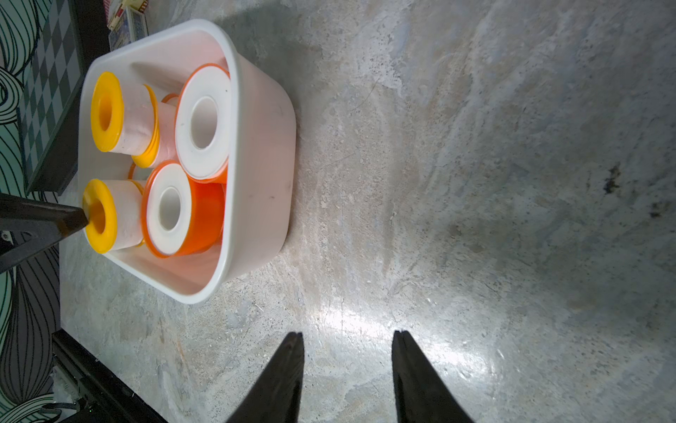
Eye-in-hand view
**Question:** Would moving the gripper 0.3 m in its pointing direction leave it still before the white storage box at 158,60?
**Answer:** No

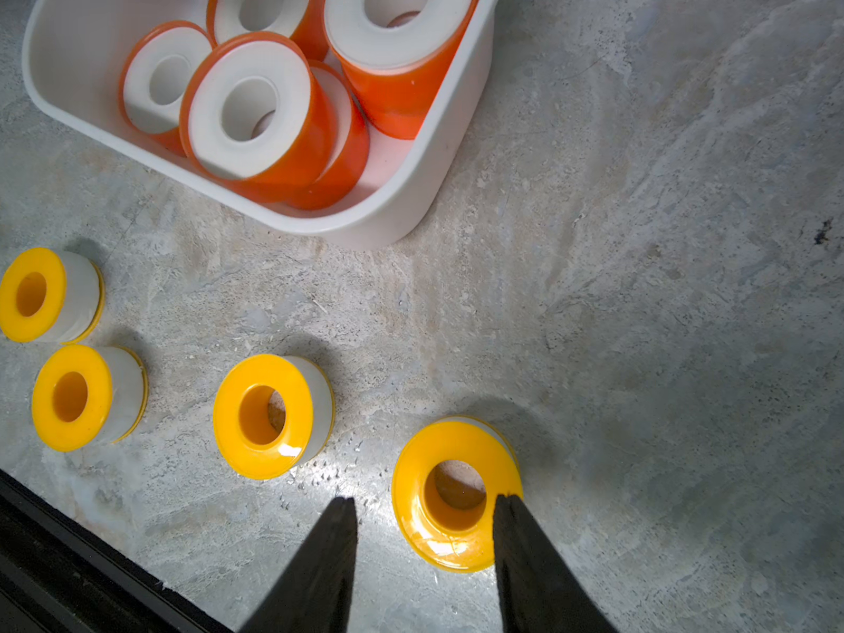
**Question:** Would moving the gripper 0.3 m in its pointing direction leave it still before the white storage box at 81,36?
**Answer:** No

